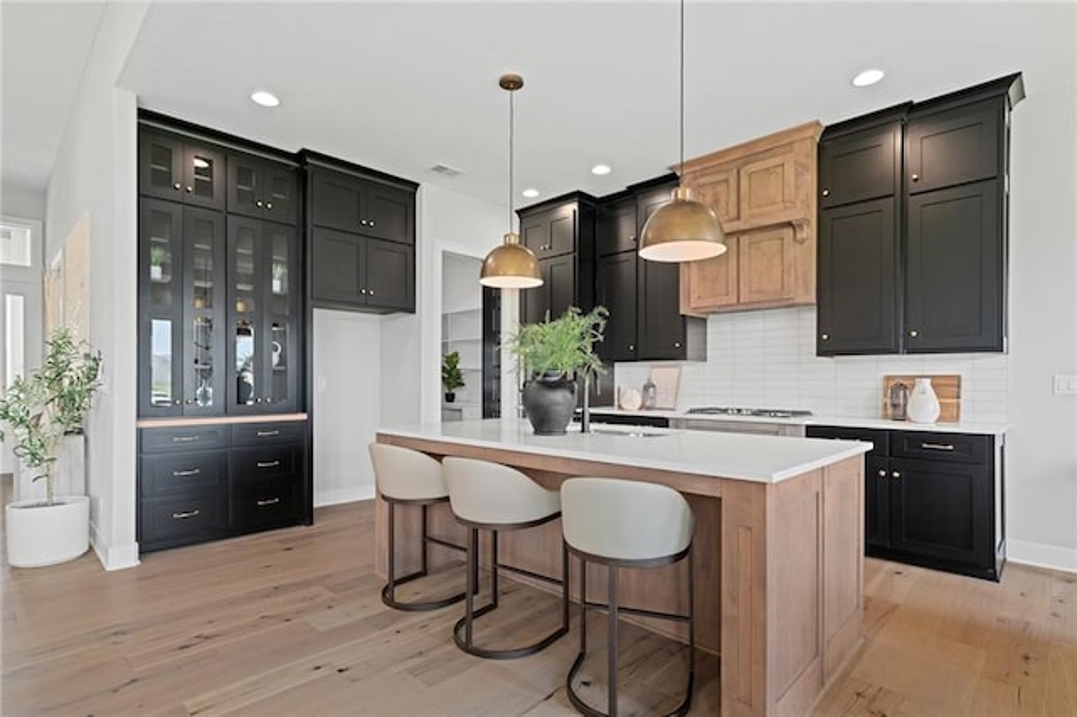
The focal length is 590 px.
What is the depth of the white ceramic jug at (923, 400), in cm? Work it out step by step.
Opposite edges: (923, 377), (923, 423)
True span: about 29.6 cm
Apparent span = 423 - 377 = 46 px
Depth = focal length * true span / apparent span = 590 * 29.6 / 46 = 379.7 cm
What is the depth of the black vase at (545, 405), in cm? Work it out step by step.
Opposite edges: (549, 377), (549, 435)
True span: about 28.8 cm
Apparent span = 435 - 377 = 58 px
Depth = focal length * true span / apparent span = 590 * 28.8 / 58 = 293.0 cm
